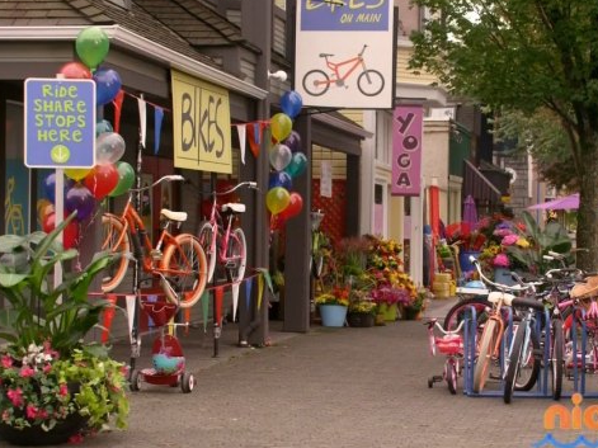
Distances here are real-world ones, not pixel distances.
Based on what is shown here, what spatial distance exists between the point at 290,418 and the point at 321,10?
24.8ft

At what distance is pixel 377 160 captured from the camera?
24.4m

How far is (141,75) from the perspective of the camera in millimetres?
11968

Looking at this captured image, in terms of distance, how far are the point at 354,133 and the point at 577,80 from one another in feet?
12.4

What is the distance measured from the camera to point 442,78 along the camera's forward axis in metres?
21.4

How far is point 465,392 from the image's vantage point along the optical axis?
1130 cm

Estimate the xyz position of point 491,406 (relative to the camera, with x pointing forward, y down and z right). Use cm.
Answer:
(1063, 154, 163)

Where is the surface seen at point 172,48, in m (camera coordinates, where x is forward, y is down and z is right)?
(12.99, -1.79, -1.30)

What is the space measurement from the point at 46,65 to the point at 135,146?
5.43 meters

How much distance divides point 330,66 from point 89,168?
707 cm

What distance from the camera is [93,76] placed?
416 inches

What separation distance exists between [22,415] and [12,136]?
15.8ft

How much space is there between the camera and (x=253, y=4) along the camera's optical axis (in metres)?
15.3

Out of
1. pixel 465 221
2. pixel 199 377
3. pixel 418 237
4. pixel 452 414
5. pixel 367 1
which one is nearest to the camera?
pixel 452 414

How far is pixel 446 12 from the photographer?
20381 millimetres

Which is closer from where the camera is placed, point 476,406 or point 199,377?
point 476,406

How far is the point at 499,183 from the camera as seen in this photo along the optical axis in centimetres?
4075

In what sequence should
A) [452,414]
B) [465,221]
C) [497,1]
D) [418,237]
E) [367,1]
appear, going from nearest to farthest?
[452,414] < [367,1] < [497,1] < [418,237] < [465,221]

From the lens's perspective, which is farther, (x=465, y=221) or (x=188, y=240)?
(x=465, y=221)

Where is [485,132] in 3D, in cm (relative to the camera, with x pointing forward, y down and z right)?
(4195, -304, 621)

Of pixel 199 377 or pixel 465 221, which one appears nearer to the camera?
pixel 199 377

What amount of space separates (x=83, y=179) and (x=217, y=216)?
384 centimetres

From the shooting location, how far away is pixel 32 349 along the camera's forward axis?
840 centimetres
